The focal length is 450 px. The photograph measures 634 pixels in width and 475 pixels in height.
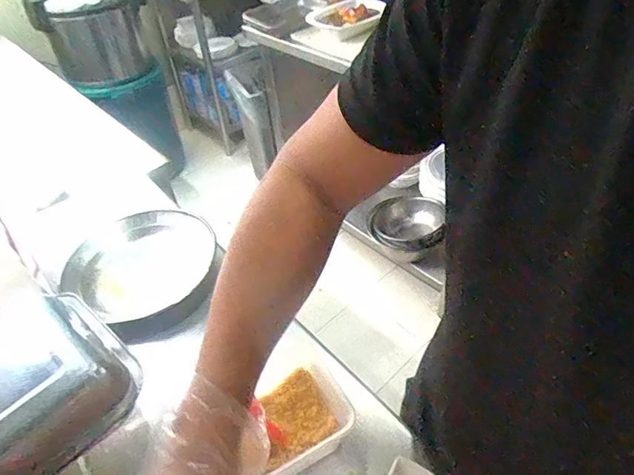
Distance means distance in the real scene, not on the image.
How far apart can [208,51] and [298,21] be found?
0.821 metres

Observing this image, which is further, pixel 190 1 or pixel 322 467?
pixel 190 1

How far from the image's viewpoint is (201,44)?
1998 mm

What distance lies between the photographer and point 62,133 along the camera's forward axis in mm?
1422

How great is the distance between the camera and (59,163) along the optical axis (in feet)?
4.933

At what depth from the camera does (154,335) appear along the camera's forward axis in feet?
1.939

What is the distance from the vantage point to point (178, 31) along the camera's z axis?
193.9 centimetres

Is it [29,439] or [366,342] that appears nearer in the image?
[29,439]

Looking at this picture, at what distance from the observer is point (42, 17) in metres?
1.435

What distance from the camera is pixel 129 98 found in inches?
69.98

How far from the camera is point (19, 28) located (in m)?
1.611

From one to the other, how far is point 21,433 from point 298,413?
258mm

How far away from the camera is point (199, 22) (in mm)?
1890

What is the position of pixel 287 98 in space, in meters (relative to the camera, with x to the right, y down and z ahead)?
(-0.111, -0.518, 1.657)

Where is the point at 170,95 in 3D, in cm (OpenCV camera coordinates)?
(-69.9, -67.8, 213.5)

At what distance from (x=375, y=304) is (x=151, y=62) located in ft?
4.942

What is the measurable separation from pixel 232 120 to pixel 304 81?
65.1cm

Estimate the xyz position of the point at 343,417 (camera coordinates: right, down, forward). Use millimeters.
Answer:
(28, 190, 470)

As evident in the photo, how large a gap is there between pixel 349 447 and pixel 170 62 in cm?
203.4

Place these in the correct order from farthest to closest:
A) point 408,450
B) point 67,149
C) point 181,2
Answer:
point 181,2 → point 67,149 → point 408,450

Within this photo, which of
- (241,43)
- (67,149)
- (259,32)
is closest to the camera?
(259,32)

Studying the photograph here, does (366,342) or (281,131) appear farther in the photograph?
(281,131)

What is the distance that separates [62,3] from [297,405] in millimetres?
1684
